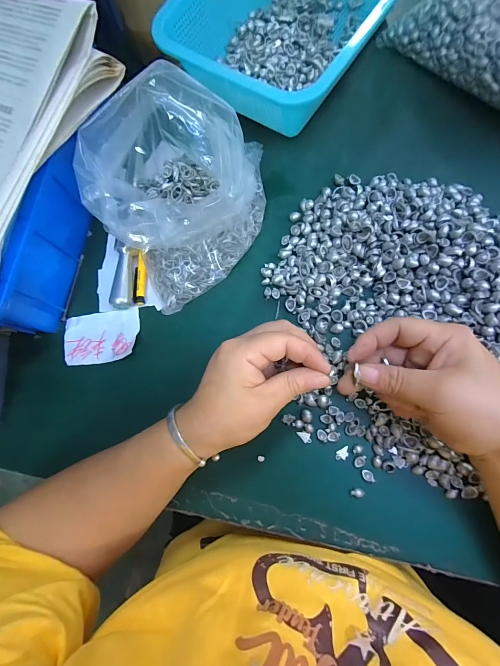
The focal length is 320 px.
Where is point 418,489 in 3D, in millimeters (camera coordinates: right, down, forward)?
(139, 129, 261)

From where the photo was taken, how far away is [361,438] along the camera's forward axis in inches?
10.76

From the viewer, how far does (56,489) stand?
0.24 m

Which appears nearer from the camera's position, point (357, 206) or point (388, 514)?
point (388, 514)

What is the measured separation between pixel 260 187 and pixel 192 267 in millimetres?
111

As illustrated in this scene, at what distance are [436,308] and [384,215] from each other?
0.10 meters

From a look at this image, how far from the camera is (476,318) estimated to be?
270 mm

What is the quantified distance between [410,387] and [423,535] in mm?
141

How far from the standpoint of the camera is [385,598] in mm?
205

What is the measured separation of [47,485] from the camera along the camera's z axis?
24.6 centimetres

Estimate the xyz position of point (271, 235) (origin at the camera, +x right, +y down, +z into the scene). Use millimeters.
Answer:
(22, -101, 330)

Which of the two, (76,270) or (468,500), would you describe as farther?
(76,270)

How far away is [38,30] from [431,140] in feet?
1.23

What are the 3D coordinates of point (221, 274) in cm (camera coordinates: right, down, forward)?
(-2.8, -5.8, 31.6)

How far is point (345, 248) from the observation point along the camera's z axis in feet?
1.00

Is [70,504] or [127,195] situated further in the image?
[127,195]

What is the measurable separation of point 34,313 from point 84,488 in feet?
0.55

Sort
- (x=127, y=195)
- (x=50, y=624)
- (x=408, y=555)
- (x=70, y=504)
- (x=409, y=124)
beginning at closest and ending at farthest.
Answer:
(x=50, y=624) → (x=70, y=504) → (x=408, y=555) → (x=127, y=195) → (x=409, y=124)

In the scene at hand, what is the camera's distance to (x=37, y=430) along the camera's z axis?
1.101ft

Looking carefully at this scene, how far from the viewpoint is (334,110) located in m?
0.36

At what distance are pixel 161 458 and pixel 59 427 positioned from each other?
0.615 ft

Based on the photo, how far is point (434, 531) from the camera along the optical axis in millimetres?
255

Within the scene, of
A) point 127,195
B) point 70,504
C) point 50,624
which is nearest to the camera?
point 50,624
